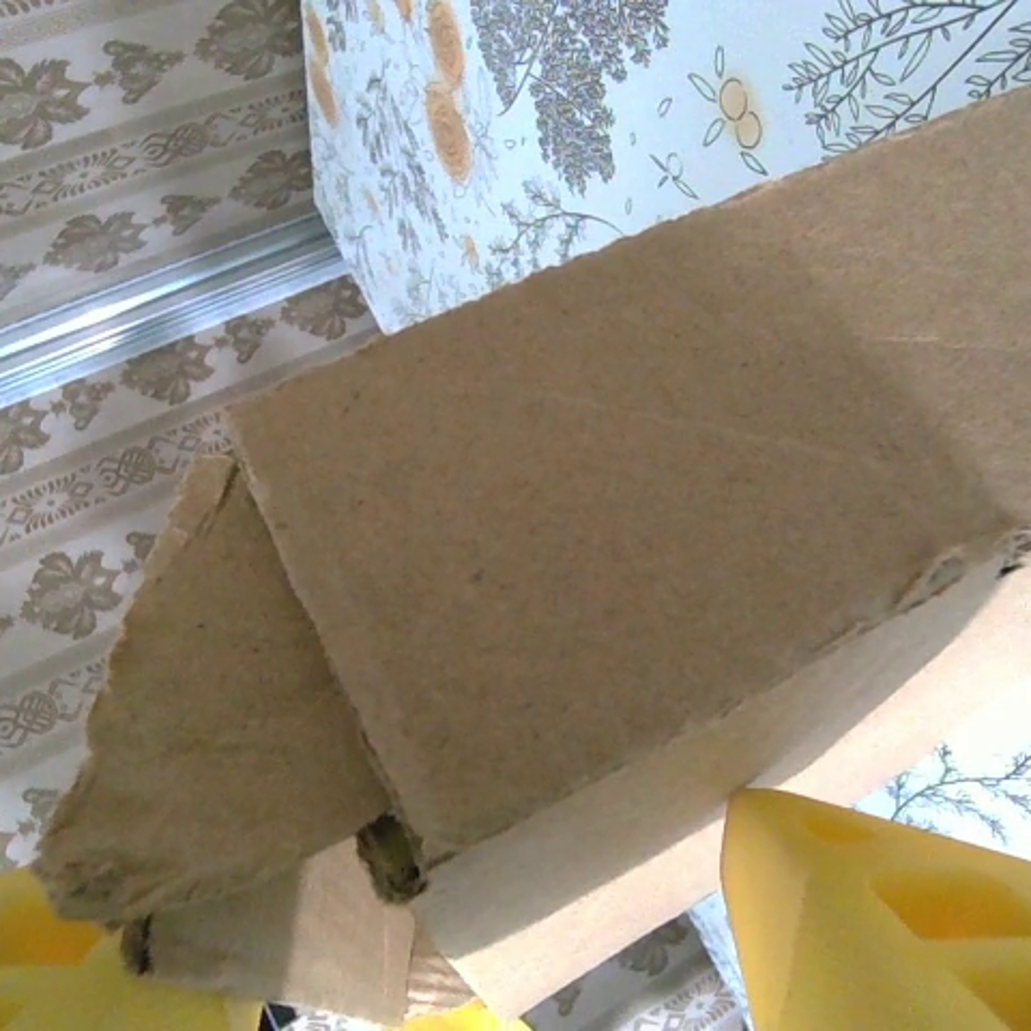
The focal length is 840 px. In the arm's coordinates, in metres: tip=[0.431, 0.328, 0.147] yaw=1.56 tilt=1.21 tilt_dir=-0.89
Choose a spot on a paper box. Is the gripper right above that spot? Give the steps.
Paper box: pixel (660, 492)
Going straight down, the gripper lands at: (504, 834)
Error right in the picture ≈ -0.013 m, ignoring height (the point only appears right of the landing spot because of the viewpoint)
Error up in the picture ≈ 0.041 m
Picture right, in the arm's axes = (cos(yaw), sin(yaw)) = (cos(1.56), sin(1.56)) = (0.011, 1.000)
Picture up, in the arm's axes = (-sin(yaw), cos(yaw)) = (-1.000, 0.011)
Move = error right × picture right + error up × picture up = -0.013 × (0.011, 1.000) + 0.041 × (-1.000, 0.011) = (-0.041, -0.013) m
New position = tip + move = (0.431, 0.328) + (-0.041, -0.013) = (0.390, 0.315) m
Distance to move = √((-0.041)² + (-0.013)²) = 0.043 m
Lined up (within 0.02 m)? 0.043 ≥ 0.02, so no
